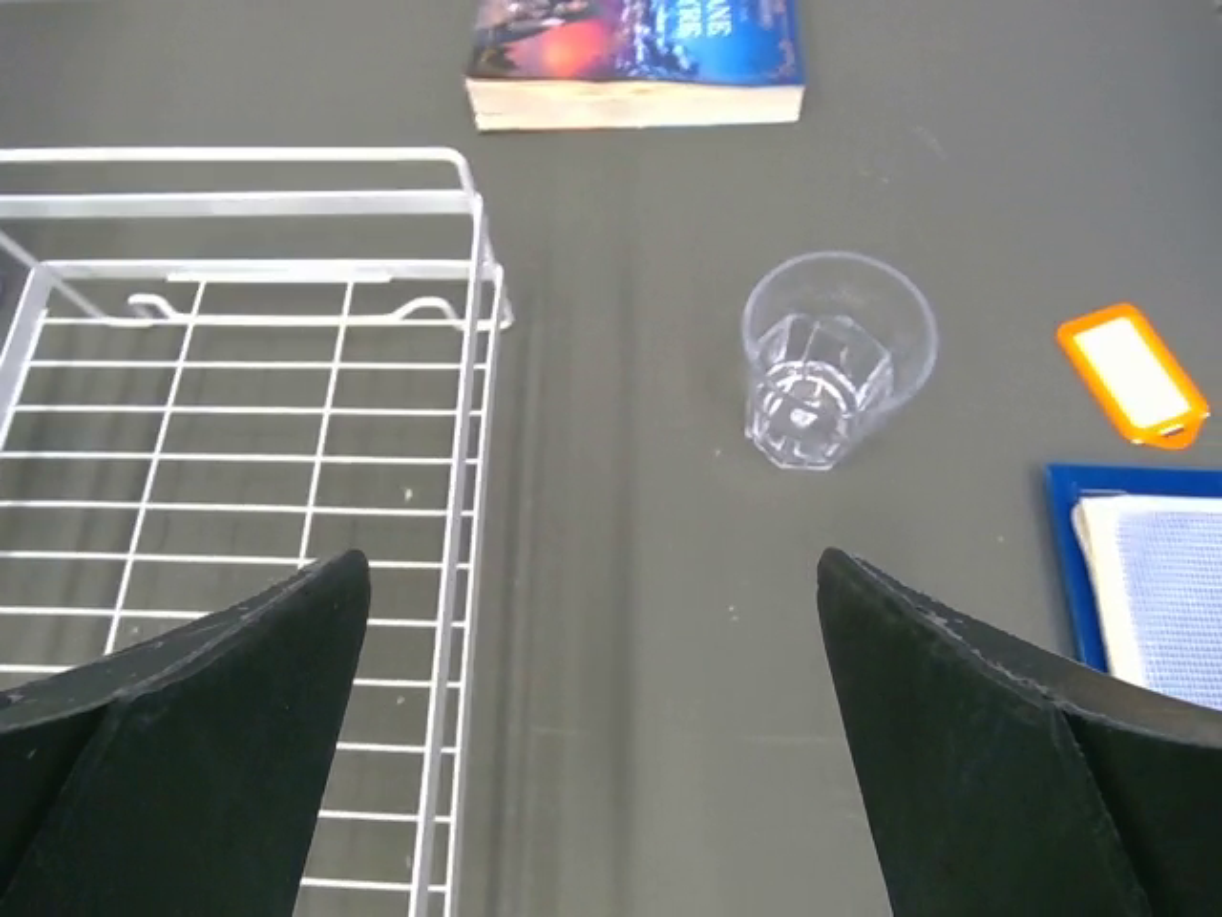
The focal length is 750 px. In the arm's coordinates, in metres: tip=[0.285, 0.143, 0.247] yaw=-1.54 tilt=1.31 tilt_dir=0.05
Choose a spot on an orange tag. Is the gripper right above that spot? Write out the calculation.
Orange tag: at (1117, 352)
Going straight down, the gripper lands at: (633, 710)
Offset right in the image ≈ 0.271 m
Offset up in the image ≈ 0.184 m
Image right, in the arm's axes = (cos(yaw), sin(yaw)) = (cos(-1.54), sin(-1.54)) = (0.031, -1.000)
Image up, in the arm's axes = (-sin(yaw), cos(yaw)) = (1.000, 0.031)
Move = offset right · image right + offset up · image up = 0.271 · (0.031, -1.000) + 0.184 · (1.000, 0.031) = (0.192, -0.265) m
New position = tip + move = (0.285, 0.143) + (0.192, -0.265) = (0.477, -0.122) m
Length of the move = √(0.192² + (-0.265)²) = 0.327 m
Lined up (within 0.02 m)? 0.327 ≥ 0.02, so no
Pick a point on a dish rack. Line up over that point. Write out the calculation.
Dish rack: at (249, 392)
Going straight down, the gripper lands at: (633, 710)
Offset right in the image ≈ -0.220 m
Offset up in the image ≈ 0.175 m
Image right, in the arm's axes = (cos(yaw), sin(yaw)) = (cos(-1.54), sin(-1.54)) = (0.031, -1.000)
Image up, in the arm's axes = (-sin(yaw), cos(yaw)) = (1.000, 0.031)
Move = offset right · image right + offset up · image up = -0.220 · (0.031, -1.000) + 0.175 · (1.000, 0.031) = (0.168, 0.225) m
New position = tip + move = (0.285, 0.143) + (0.168, 0.225) = (0.453, 0.368) m
Length of the move = √(0.168² + 0.225²) = 0.281 m
Lined up before the move (within 0.02 m)? 0.281 ≥ 0.02, so no
